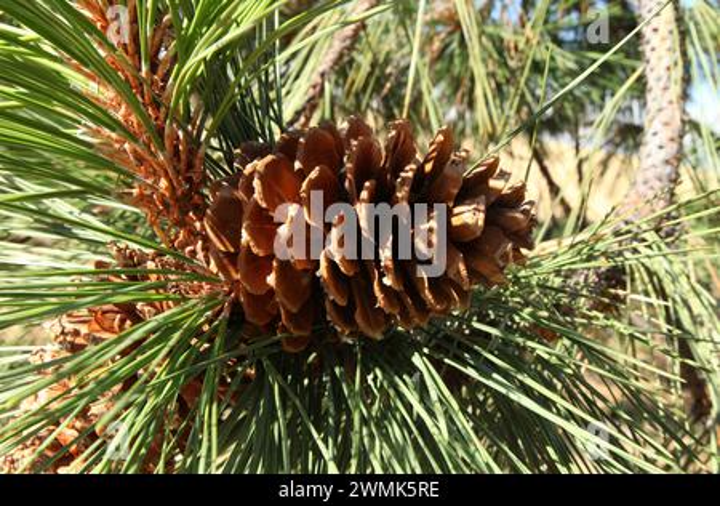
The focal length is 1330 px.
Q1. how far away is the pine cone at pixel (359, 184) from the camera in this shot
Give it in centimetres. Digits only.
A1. 43.2

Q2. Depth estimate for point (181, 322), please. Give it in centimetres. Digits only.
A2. 44.5

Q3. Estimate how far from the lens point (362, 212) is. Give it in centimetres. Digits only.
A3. 41.8

